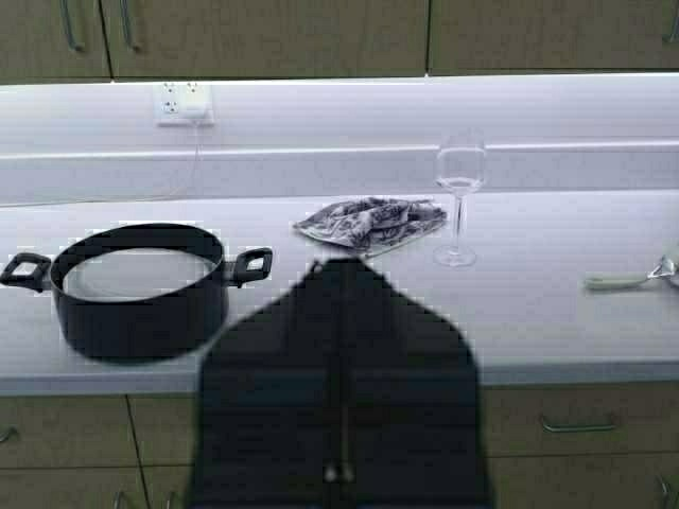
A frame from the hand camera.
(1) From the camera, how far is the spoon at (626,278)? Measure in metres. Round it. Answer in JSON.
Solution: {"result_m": 1.00}
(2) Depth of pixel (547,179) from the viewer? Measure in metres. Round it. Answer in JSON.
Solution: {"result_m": 1.29}
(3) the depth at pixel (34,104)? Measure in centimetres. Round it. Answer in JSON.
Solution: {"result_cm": 116}
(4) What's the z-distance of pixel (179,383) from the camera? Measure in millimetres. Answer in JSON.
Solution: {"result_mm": 809}
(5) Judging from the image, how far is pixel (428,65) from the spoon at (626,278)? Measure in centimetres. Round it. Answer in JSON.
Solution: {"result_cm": 43}
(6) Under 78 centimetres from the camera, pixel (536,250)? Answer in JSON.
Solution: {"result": false}
